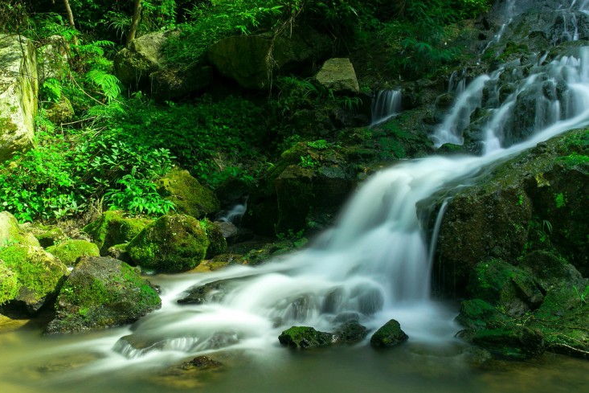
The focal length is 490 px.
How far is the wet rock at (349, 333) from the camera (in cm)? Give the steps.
Opposite edges: (334, 341), (369, 329)
True size ≈ 32.5 cm
Apparent size = √((369 - 334)² + (341 - 329)²) = 37 px
Depth = focal length · true size / apparent size = 490 · 32.5 / 37 = 430.4 cm
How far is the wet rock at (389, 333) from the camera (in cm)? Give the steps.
Opposite edges: (370, 345), (400, 325)
True size ≈ 31.3 cm
Apparent size = √((400 - 370)² + (345 - 325)²) = 36 px
Depth = focal length · true size / apparent size = 490 · 31.3 / 36 = 426.0 cm
